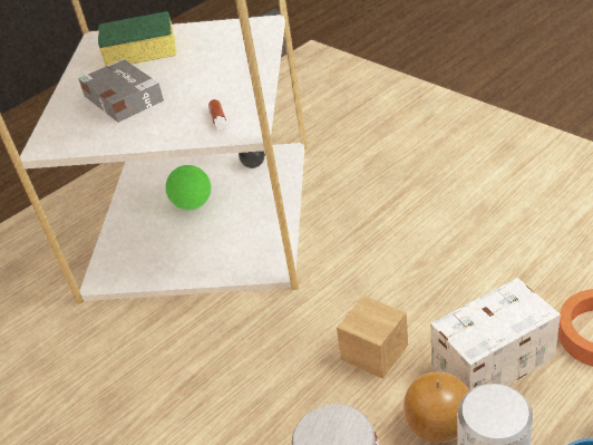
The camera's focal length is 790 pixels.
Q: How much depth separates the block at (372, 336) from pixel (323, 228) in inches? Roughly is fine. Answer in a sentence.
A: It's 9 inches farther away.
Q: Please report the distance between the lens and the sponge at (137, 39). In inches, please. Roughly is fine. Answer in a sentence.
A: I'd estimate 41 inches.
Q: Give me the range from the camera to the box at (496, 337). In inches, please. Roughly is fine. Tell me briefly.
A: 32 inches, roughly.
